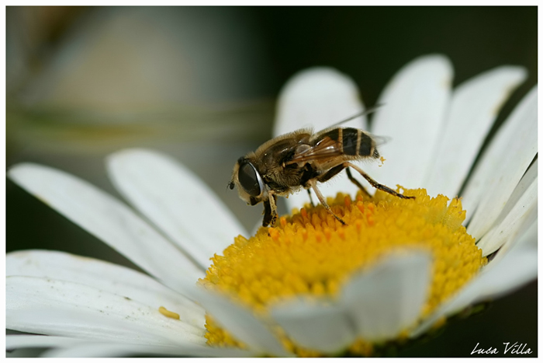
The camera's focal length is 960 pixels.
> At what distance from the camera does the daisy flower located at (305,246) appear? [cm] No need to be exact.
6
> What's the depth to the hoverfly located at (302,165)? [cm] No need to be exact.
7
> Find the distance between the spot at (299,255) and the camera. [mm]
62
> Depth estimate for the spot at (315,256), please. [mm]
61
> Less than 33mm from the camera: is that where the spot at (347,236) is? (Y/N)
N
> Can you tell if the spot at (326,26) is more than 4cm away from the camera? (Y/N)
Y
